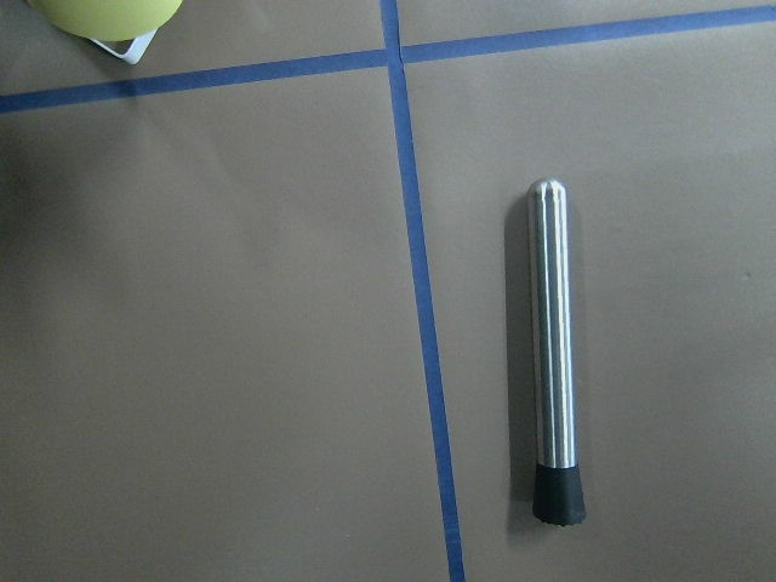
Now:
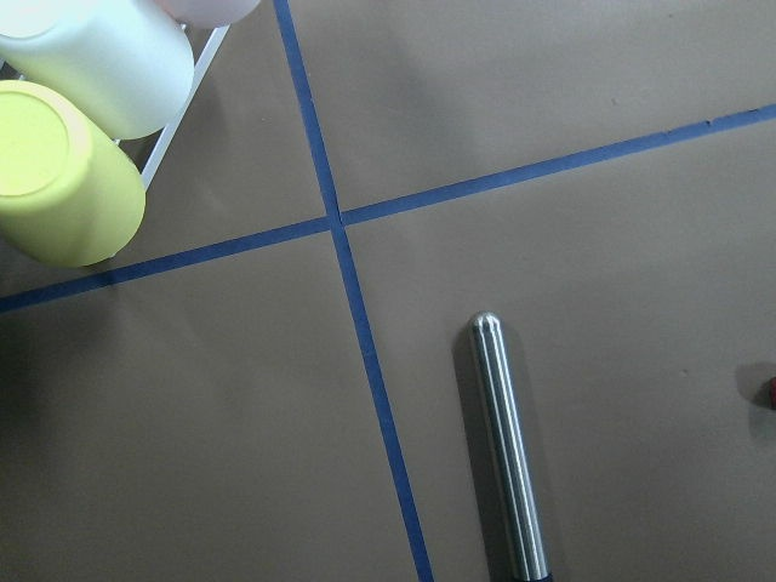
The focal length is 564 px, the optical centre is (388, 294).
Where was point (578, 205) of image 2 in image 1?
[666, 75]
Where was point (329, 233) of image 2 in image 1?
[385, 69]
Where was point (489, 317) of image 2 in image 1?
[554, 183]
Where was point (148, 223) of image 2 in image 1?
[179, 29]
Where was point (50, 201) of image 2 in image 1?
out of view
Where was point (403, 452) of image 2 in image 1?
[436, 324]
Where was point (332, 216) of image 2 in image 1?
[391, 50]
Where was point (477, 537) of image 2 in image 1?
[502, 422]
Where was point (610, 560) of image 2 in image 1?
[637, 461]
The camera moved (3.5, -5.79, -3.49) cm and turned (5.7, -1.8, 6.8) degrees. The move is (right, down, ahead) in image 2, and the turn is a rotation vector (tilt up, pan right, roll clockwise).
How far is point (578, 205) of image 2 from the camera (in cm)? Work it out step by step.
Same point in image 1: (666, 75)
Lens distortion: small
Without the rotation = (666, 75) rotated by (-5.7, 1.8, -6.8) degrees = (654, 103)
Shift in y = 103 − 205 = -102 px
Pixels from centre = 103 − 294 = -191 px
Depth = (focal length × move down − pixels from centre × move ahead) ÷ shift = (564 × (-5.79) − (-191) × (-3.49)) ÷ (-102) = (-3265.56 − 666.59) ÷ (-102) = -3932.15 ÷ (-102) = 38.6 cm
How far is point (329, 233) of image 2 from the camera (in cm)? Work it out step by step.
Same point in image 1: (385, 69)
Lens distortion: small
Without the rotation = (385, 69) rotated by (-5.7, 1.8, -6.8) degrees = (380, 133)
Shift in y = 133 − 233 = -100 px
Pixels from centre = 133 − 294 = -161 px
Depth = (focal length × move down − pixels from centre × move ahead) ÷ shift = (564 × (-5.79) − (-161) × (-3.49)) ÷ (-100) = (-3265.56 − 561.89) ÷ (-100) = -3827.45 ÷ (-100) = 38.3 cm
